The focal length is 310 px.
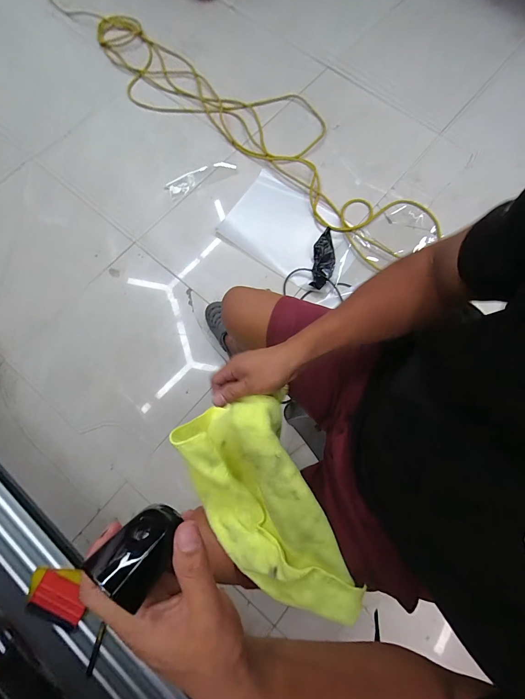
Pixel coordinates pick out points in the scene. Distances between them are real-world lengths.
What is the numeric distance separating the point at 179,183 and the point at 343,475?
125.8cm

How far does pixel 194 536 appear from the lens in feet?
0.704

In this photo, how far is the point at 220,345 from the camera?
1.031 m

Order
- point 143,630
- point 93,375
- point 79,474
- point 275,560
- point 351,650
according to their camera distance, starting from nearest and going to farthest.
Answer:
1. point 143,630
2. point 351,650
3. point 275,560
4. point 79,474
5. point 93,375

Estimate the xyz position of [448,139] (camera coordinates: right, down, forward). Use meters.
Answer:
(0.718, -0.805, 1.188)

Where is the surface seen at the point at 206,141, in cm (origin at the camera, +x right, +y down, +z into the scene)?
(-22.9, -87.7, 136.0)

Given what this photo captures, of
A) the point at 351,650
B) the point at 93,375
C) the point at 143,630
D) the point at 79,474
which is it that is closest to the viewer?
the point at 143,630

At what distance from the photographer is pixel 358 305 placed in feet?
1.305

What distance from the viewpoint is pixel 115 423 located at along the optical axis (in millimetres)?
1005

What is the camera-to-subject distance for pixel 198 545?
0.215 meters

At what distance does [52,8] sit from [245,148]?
1.286 meters

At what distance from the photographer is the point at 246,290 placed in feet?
2.012

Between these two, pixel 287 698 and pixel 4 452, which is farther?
pixel 4 452

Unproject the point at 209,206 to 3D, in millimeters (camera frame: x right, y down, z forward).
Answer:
(-199, -548, 1233)

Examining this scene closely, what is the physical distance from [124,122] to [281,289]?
1.033 m

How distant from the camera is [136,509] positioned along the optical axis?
0.934 metres

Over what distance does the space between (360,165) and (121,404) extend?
1.541 metres

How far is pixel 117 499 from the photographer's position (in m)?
0.943

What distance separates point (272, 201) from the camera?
1.195 m

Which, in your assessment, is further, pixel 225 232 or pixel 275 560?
pixel 225 232

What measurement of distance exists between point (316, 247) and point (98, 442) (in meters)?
0.960

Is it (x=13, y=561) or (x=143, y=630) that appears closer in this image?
(x=143, y=630)

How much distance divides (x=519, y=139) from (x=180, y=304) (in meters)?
1.472
